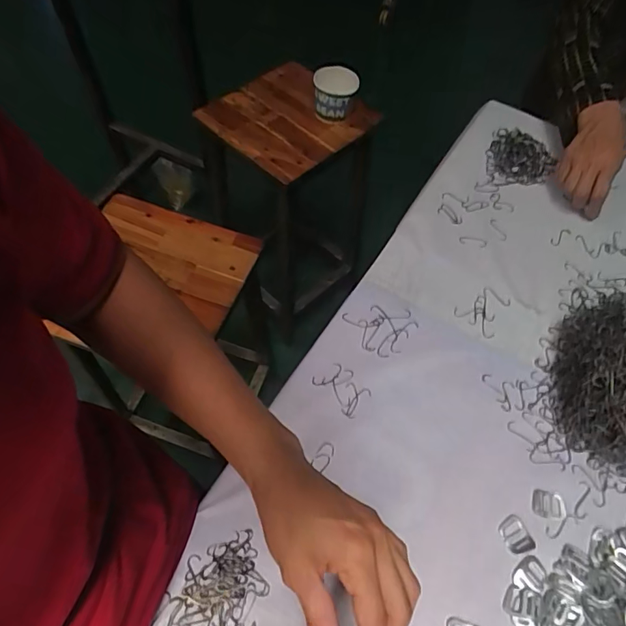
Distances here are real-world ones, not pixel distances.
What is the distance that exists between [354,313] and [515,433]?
22.6cm

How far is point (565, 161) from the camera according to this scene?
27.42 inches

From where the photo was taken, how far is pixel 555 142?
803 mm

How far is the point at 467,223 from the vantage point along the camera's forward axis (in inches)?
26.36

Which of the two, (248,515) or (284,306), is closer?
(248,515)

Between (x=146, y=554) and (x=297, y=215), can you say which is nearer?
(x=146, y=554)

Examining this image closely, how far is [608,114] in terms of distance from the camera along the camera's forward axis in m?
0.654

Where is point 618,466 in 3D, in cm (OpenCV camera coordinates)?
(32.4, 16.3, 48.9)

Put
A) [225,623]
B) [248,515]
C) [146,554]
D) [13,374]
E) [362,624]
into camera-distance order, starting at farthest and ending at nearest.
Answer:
[248,515] → [225,623] → [146,554] → [362,624] → [13,374]

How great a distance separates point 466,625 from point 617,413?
0.252m

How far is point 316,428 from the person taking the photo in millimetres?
490

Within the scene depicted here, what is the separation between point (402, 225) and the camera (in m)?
0.665

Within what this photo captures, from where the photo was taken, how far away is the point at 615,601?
41.4 cm

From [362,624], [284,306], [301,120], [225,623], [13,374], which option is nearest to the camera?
[13,374]

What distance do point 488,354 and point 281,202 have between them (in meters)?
0.867

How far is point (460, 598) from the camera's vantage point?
41.9 centimetres

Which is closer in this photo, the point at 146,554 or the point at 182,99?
the point at 146,554

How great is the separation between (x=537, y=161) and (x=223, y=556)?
734 millimetres

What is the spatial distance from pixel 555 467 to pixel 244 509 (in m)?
0.328

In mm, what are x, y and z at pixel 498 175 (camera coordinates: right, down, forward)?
(287, -212, 731)

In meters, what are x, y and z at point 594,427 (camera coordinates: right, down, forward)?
(0.291, 0.119, 0.477)

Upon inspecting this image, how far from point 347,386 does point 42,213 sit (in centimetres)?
34.5

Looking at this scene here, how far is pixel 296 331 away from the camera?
1423 millimetres
